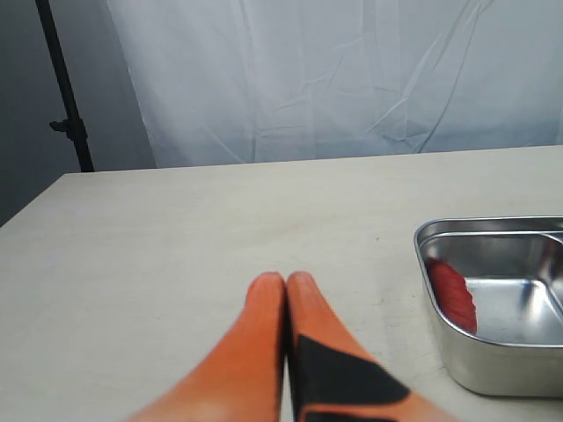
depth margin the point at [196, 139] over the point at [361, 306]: 38.8 cm
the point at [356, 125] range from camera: 74.4 cm
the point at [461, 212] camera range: 52.8 cm
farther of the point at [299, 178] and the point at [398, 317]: the point at [299, 178]
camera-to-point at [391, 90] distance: 70.9 cm
